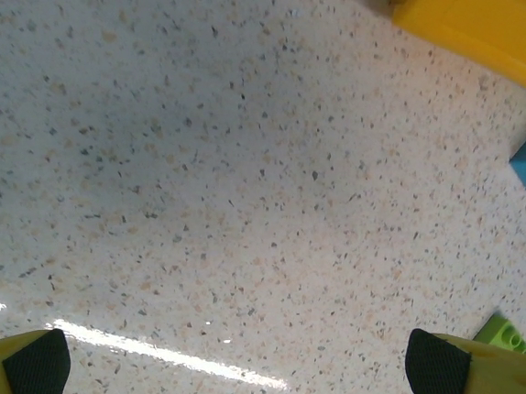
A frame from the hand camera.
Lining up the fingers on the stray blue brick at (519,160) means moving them 16.5 centimetres to the right and 0.9 centimetres up.
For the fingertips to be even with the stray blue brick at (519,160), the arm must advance 13.6 centimetres.
